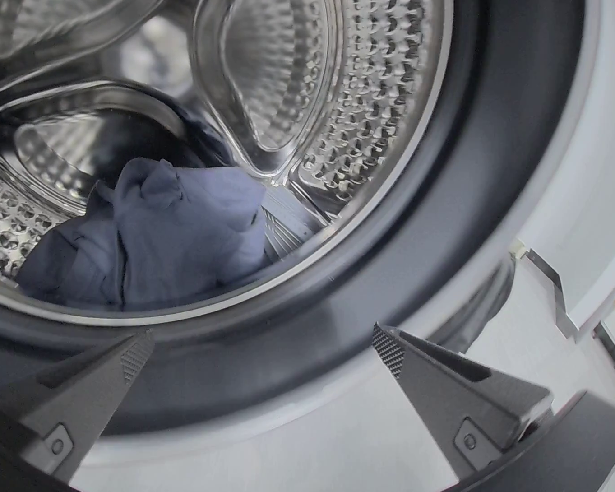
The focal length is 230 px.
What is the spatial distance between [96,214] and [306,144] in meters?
0.322

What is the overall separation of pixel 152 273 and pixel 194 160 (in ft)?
0.603

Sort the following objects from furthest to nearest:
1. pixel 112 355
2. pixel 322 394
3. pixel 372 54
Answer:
pixel 372 54 > pixel 322 394 > pixel 112 355

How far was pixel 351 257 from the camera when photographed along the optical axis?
0.160 metres

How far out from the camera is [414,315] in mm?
128

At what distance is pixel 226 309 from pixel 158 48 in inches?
10.65

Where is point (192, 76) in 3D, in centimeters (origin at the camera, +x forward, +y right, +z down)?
(20.1, -12.4, -19.3)

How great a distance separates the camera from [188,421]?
3.94 inches

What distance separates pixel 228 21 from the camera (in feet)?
0.592

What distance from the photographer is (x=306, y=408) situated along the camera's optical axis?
0.118 m

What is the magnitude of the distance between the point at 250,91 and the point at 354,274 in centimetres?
26.6

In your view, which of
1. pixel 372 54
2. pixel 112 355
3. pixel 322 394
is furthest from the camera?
pixel 372 54

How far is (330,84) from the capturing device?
319mm

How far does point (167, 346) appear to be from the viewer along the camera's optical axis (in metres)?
0.129

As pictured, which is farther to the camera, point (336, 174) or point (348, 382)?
point (336, 174)

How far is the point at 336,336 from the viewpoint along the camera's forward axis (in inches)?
5.53

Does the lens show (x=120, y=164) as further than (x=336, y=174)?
No

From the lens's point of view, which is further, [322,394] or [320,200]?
[320,200]

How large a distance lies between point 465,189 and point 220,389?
174mm

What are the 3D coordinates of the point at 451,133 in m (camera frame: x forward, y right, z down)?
(0.119, 0.086, -0.061)

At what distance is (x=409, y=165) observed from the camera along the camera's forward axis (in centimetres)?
14.1

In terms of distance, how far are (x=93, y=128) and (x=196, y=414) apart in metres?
0.310

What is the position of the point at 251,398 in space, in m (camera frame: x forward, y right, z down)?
(0.120, -0.028, 0.087)
